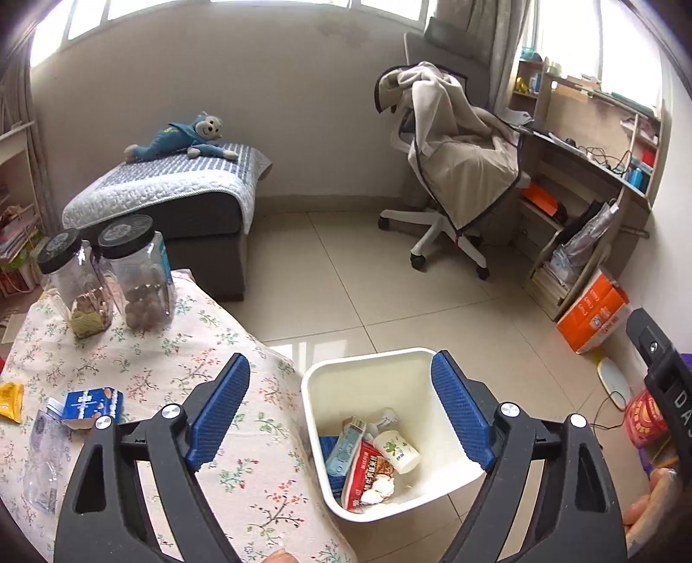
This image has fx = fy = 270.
<question>The point at (478, 142) — depth?</question>
<answer>The point at (478, 142) lies at roughly 0.818 meters from the camera.</answer>
<question>Along the viewing direction, how far away is the point at (446, 125)?</question>
<answer>Looking through the camera, the point at (446, 125) is about 0.758 meters away.</answer>
<question>Judging from the image, how far is the point at (399, 74) from the point at (476, 302)?</question>
<answer>The point at (476, 302) lies at a distance from the point at (399, 74) of about 0.930 meters.</answer>
<question>How far does the camera sit from the point at (160, 291)?</question>
<answer>The camera sees the point at (160, 291) at a depth of 0.333 meters.</answer>
<question>The point at (446, 125) is how far from the point at (283, 364)?</question>
<answer>A straight line from the point at (283, 364) to the point at (446, 125) would be 0.901 meters long.</answer>
<question>Can you tell me whether the point at (401, 140) or the point at (399, 74) is closer to the camera?</question>
<answer>Looking at the point at (401, 140) and the point at (399, 74), the camera sits closer to the point at (399, 74).</answer>
